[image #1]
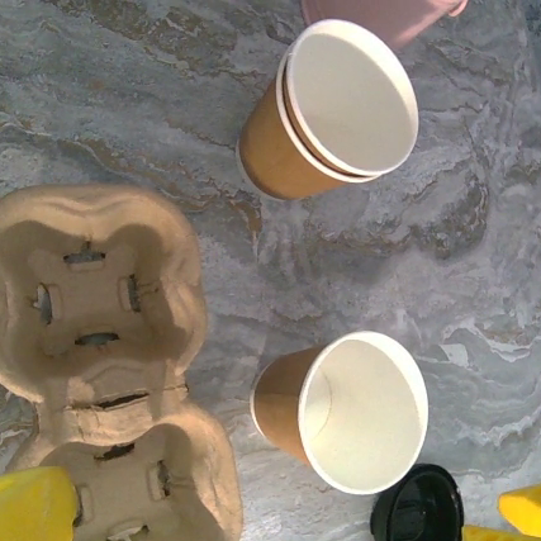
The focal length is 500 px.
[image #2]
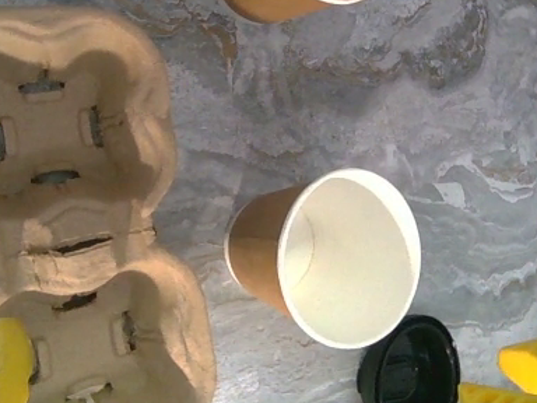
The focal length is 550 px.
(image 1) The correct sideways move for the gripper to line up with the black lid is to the right.
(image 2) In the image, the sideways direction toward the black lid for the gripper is right.
